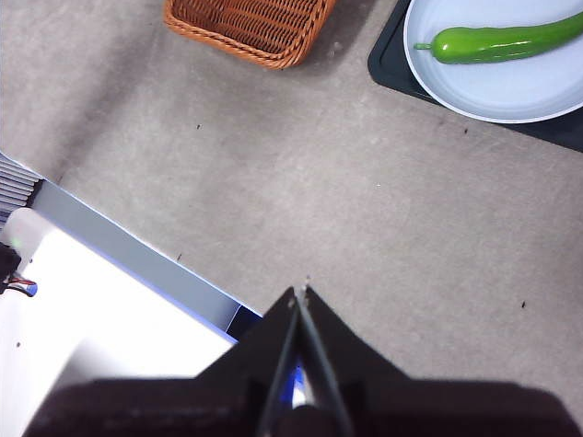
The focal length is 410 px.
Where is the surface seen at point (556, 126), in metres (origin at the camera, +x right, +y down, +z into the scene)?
(0.233, -0.081, 0.362)

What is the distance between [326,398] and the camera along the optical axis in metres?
0.086

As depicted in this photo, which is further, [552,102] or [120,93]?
[120,93]

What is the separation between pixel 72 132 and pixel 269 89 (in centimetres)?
28.7

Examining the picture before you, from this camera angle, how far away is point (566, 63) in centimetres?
36.7

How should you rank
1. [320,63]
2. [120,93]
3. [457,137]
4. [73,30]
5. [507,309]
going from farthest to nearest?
[73,30] → [120,93] → [320,63] → [457,137] → [507,309]

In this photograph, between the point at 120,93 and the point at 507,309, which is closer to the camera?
the point at 507,309

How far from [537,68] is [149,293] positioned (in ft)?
1.646

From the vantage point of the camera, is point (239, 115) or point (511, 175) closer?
point (511, 175)

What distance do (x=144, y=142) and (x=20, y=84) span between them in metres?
0.263

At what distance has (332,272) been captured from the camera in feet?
1.344

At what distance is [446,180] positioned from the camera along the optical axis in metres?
0.390

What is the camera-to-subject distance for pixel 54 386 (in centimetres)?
50.9

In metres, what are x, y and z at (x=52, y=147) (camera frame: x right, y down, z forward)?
(-0.326, -0.097, 0.576)

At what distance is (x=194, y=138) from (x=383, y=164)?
229 mm

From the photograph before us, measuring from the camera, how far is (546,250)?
0.350 meters

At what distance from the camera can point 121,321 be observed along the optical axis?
1.761 feet

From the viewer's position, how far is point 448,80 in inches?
15.77

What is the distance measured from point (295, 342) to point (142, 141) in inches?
18.65

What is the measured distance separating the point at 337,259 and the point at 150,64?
360mm

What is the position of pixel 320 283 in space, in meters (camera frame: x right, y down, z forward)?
(0.029, 0.065, 0.412)

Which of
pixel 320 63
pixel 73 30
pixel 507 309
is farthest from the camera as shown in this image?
pixel 73 30

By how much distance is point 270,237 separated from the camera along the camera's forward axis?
0.441 metres
